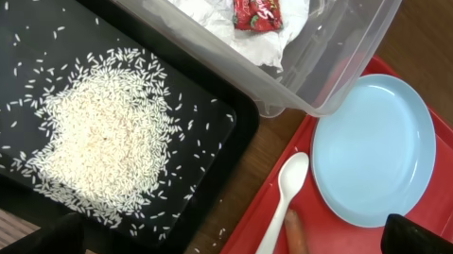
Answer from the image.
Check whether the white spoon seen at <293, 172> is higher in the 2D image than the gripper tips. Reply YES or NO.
YES
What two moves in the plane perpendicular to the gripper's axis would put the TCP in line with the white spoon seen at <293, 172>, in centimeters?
6.5cm right and 13.1cm down
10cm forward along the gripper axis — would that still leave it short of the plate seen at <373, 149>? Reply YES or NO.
YES
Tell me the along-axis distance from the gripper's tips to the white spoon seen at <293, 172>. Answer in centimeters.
21.4cm
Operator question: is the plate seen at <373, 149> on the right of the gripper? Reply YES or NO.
YES
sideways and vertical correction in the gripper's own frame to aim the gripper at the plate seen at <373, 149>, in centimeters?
17.4cm right and 13.0cm down
